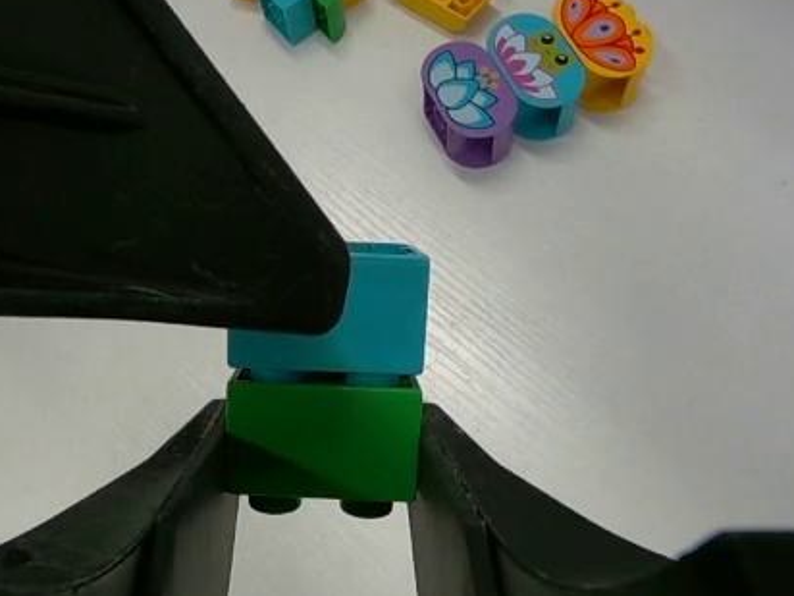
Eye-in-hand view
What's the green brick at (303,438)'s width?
19 mm
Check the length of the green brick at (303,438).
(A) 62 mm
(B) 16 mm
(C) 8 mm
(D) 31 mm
D
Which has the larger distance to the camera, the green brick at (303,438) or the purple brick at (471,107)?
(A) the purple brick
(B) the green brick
A
